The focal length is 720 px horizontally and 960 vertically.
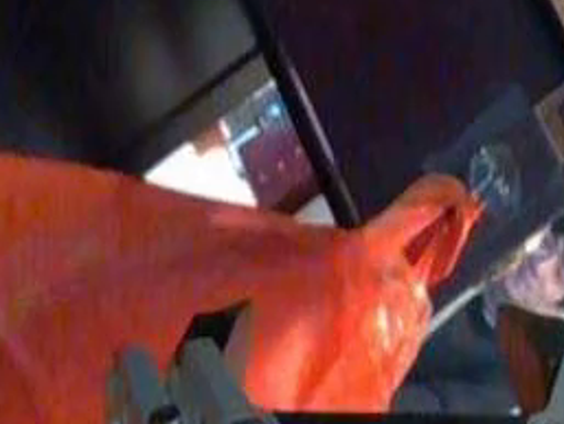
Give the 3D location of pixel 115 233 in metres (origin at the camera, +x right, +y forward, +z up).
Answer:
(-0.073, 0.326, -0.006)

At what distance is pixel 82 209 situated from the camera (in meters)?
0.328

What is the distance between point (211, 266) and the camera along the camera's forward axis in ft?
1.037

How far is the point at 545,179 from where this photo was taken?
350 millimetres

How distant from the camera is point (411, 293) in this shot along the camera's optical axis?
0.312 m

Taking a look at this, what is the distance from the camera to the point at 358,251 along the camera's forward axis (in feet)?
1.011

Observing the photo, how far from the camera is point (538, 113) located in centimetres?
35.3

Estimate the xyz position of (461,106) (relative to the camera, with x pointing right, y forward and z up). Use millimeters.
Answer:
(93, 358, 40)

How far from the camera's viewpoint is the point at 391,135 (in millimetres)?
361

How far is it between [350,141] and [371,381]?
98 mm

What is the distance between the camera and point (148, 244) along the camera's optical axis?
1.066 feet

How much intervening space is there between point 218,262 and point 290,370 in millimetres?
52

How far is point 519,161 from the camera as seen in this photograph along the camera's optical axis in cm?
35.3

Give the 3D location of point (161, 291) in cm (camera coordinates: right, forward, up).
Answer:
(-5.0, 31.0, -2.4)

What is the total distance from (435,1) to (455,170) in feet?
0.221

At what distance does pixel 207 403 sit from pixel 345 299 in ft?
0.522
